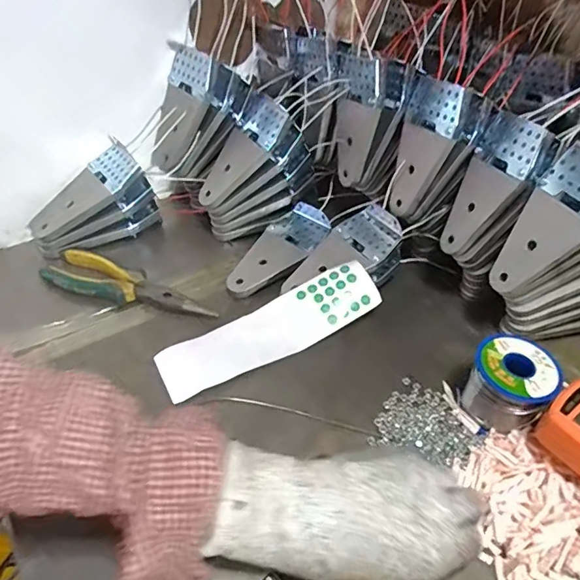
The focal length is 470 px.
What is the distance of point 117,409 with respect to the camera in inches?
10.08

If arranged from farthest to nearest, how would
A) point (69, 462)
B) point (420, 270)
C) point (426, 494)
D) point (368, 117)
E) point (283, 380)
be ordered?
point (420, 270) > point (368, 117) > point (283, 380) > point (426, 494) > point (69, 462)

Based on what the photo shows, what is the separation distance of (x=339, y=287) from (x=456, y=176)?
165 millimetres

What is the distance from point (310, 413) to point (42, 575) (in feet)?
0.732

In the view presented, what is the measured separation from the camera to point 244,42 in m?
0.546

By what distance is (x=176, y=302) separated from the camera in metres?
0.473

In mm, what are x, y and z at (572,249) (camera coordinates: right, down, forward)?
(238, -34, 392)

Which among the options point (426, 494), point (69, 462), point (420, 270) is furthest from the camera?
point (420, 270)

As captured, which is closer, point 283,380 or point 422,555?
point 422,555

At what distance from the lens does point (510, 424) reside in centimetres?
38.7

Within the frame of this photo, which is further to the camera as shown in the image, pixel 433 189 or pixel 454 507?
pixel 433 189

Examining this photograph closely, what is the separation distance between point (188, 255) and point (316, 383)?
0.771 feet

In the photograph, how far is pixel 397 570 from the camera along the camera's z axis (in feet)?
0.835

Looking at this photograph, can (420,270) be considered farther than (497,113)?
Yes

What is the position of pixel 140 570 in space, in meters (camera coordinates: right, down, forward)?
(-0.073, 0.137, 0.227)

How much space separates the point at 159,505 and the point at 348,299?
0.281 m

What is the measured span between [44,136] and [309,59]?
12.29 inches

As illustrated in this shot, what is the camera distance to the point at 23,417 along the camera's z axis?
0.235 metres

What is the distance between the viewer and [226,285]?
0.508 meters

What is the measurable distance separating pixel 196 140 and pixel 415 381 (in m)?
0.358

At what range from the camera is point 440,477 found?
0.293 metres

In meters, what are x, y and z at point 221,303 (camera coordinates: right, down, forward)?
(-0.072, 0.014, 0.494)

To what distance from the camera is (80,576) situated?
0.309 m
